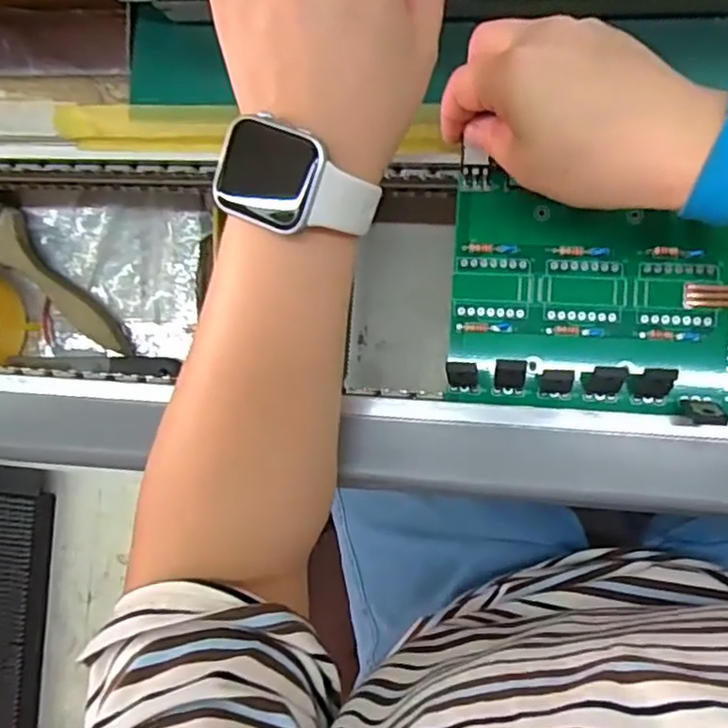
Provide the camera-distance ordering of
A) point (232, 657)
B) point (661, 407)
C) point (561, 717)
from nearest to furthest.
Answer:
1. point (561, 717)
2. point (232, 657)
3. point (661, 407)

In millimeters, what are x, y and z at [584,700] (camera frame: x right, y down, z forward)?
(82, 126, 235)

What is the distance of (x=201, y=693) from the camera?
25.2 centimetres

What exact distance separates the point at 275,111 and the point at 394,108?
0.045 meters

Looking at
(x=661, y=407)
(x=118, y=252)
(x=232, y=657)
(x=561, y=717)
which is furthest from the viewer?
(x=118, y=252)

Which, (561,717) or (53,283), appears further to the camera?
(53,283)

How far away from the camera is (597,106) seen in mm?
250

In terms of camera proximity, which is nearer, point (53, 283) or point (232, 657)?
point (232, 657)

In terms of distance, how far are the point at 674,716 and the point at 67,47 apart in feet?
1.791

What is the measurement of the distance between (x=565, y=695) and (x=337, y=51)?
24.9 cm

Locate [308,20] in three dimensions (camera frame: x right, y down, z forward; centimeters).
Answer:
(-1.8, -11.8, 23.2)

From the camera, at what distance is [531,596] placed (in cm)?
38.1

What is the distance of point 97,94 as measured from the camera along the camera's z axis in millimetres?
377

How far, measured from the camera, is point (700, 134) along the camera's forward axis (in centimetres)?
23.8

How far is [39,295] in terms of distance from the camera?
0.480 metres

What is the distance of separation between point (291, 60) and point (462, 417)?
182 mm

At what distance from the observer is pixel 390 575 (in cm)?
47.7

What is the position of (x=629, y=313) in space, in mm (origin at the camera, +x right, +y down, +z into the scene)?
(136, -25, 331)

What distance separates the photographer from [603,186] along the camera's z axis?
260 mm

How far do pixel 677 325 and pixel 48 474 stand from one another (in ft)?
1.784

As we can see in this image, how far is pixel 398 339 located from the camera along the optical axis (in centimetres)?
45.8

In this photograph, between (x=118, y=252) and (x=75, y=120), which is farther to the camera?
(x=118, y=252)

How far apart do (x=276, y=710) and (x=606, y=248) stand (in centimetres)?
26.4
